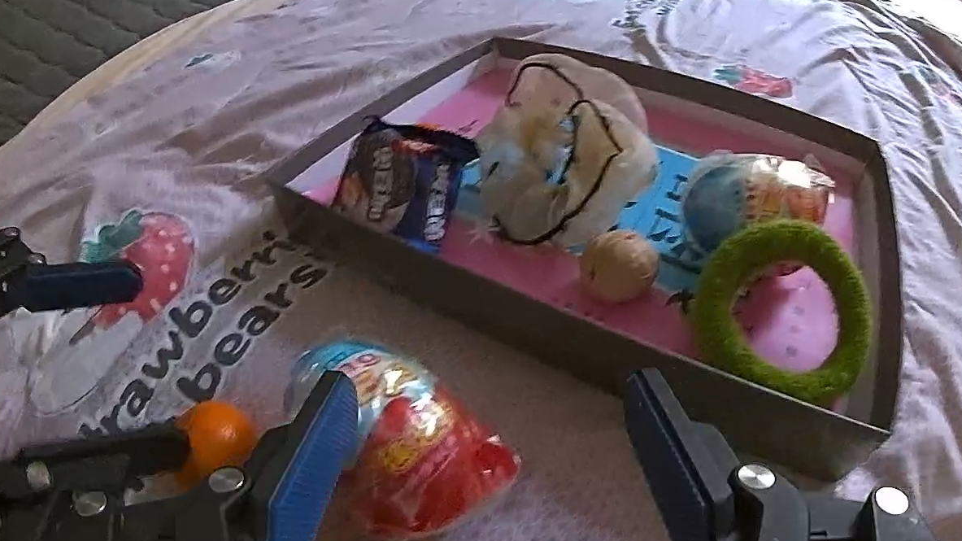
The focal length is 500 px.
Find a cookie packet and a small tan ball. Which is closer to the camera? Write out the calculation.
Cookie packet: pixel (411, 185), depth ≈ 21.7 cm
Small tan ball: pixel (618, 266), depth ≈ 19.2 cm
Compare the depths: 19.2 < 21.7
Answer: small tan ball
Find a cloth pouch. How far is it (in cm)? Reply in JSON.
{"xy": [565, 160], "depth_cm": 23.6}
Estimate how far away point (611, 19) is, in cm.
46.0
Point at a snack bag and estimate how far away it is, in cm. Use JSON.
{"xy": [411, 453], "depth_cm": 12.1}
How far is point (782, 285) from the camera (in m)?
0.205
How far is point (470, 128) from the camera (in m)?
0.327
